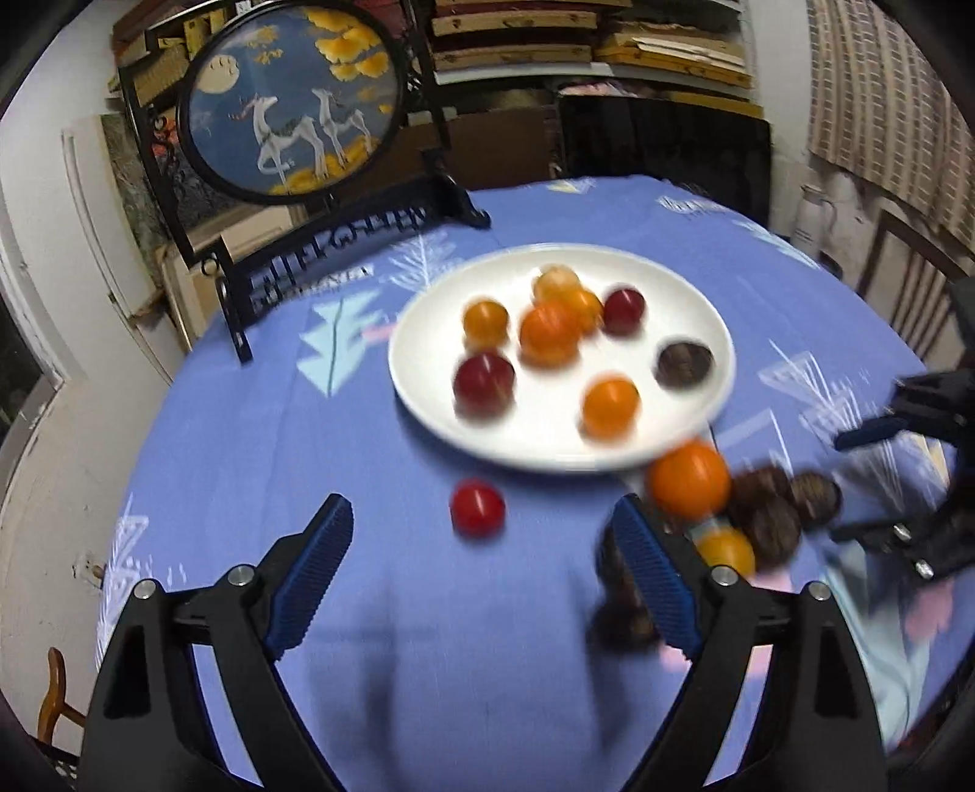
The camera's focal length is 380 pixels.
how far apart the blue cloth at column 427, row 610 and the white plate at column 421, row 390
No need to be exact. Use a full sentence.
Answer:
The Euclidean distance from the blue cloth at column 427, row 610 to the white plate at column 421, row 390 measures 14 centimetres.
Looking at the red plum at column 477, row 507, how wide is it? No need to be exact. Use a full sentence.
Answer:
The width of the red plum at column 477, row 507 is 3 centimetres.
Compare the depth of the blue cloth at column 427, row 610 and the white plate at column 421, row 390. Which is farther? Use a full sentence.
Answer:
In this photo, of the blue cloth at column 427, row 610 and the white plate at column 421, row 390, the more distant one is the white plate.
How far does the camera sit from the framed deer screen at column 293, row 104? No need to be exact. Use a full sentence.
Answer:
From the lens, the framed deer screen at column 293, row 104 is about 30 centimetres away.
